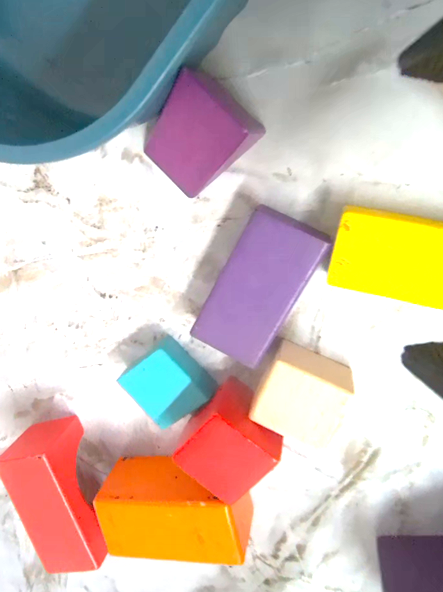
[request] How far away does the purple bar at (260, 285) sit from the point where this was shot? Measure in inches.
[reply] approx. 6.8 in
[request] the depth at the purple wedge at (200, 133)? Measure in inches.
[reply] approx. 5.5 in
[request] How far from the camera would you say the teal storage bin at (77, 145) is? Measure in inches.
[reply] approx. 4.4 in
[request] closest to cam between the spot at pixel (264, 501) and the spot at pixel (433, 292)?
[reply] the spot at pixel (433, 292)
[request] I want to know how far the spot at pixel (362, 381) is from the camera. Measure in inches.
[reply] approx. 7.7 in
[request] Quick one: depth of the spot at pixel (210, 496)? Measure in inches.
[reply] approx. 7.8 in
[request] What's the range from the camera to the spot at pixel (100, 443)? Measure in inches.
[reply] approx. 9.3 in
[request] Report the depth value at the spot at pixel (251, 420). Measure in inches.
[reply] approx. 7.5 in
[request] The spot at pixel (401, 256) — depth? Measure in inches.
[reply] approx. 6.3 in
